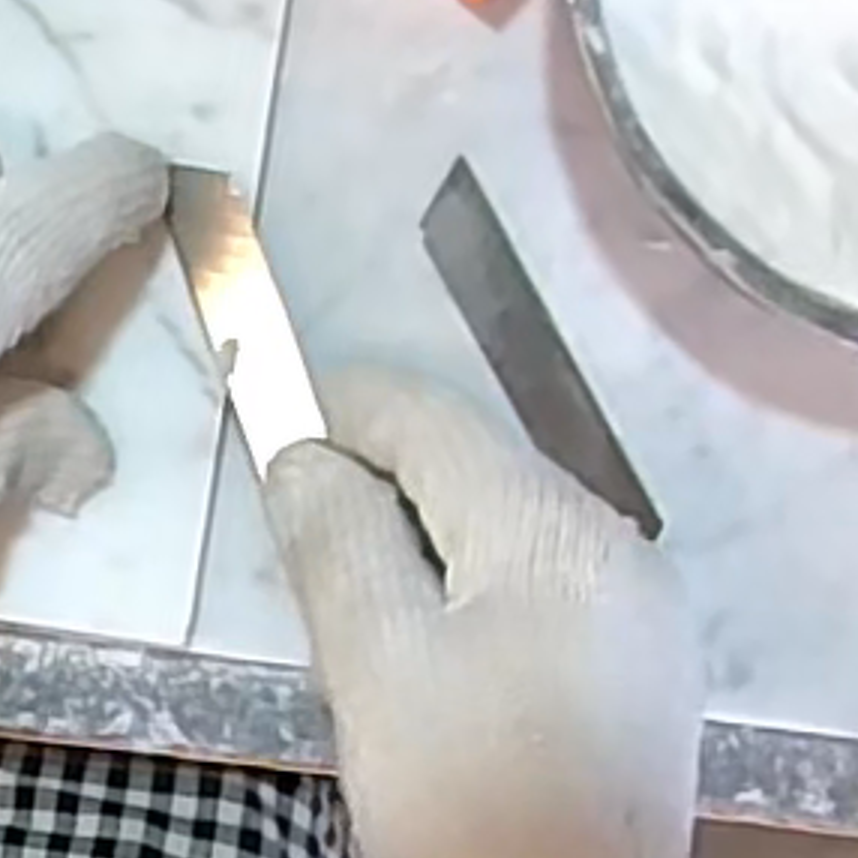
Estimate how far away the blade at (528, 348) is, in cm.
38.2
